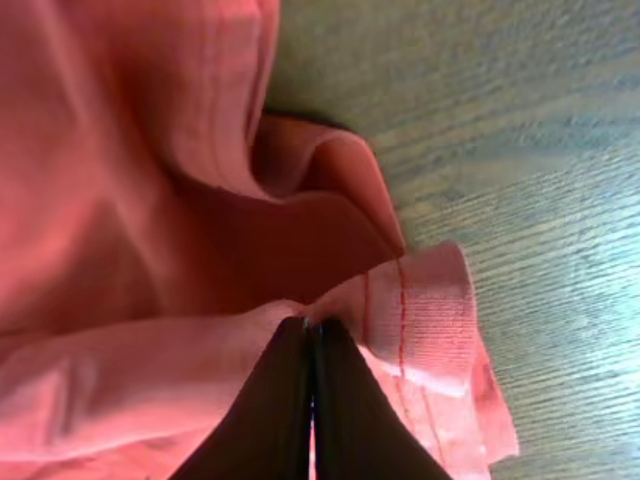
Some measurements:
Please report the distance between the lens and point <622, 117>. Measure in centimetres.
14.2
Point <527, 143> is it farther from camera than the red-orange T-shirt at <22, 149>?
No
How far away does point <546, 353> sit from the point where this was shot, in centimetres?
16.8
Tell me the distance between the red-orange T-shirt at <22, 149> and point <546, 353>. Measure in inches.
7.6
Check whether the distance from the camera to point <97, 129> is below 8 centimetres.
No
